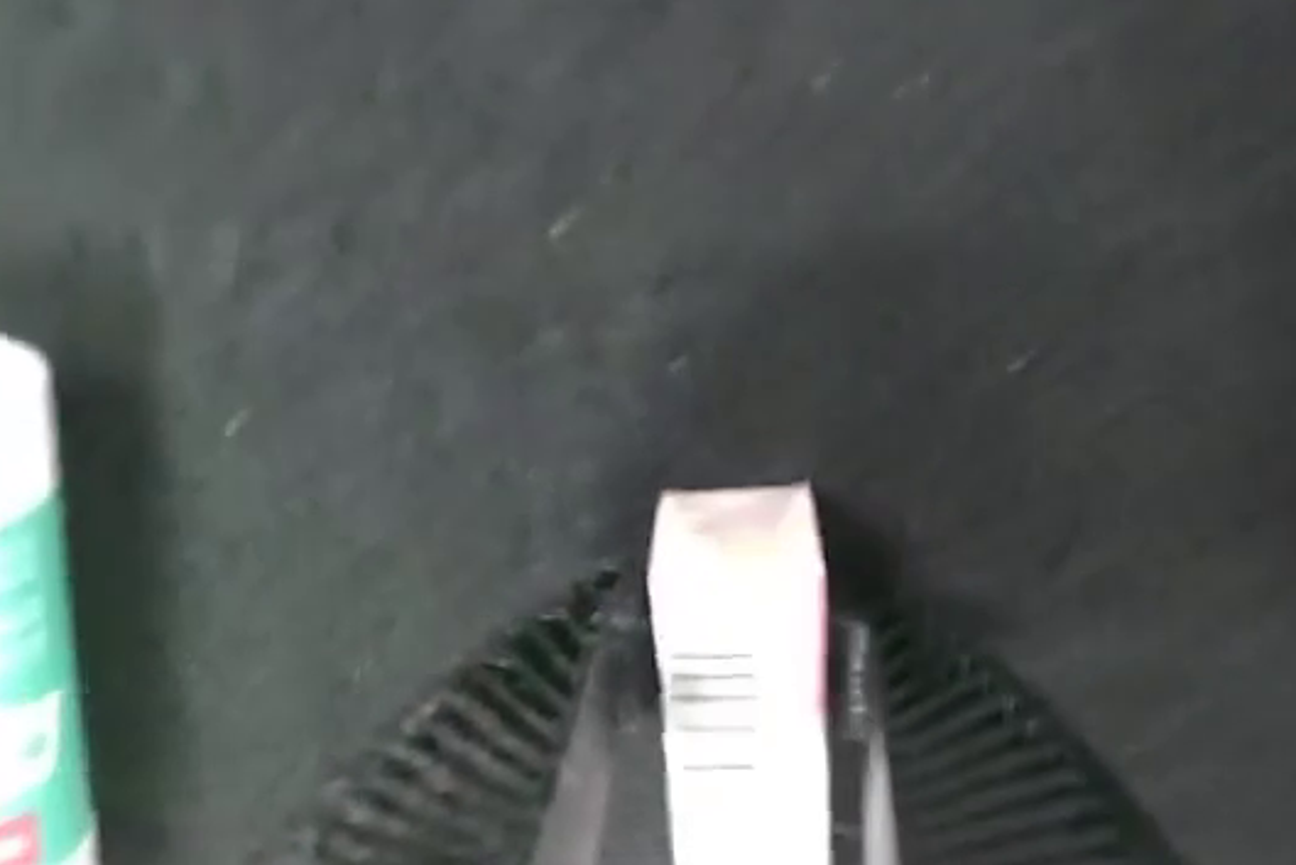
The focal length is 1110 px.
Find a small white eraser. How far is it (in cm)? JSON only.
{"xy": [736, 731], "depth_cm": 11.8}
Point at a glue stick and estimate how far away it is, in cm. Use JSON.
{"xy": [20, 655], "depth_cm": 11.7}
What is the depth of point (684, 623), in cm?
11.1
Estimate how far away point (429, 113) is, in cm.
9.5
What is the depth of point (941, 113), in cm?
9.3
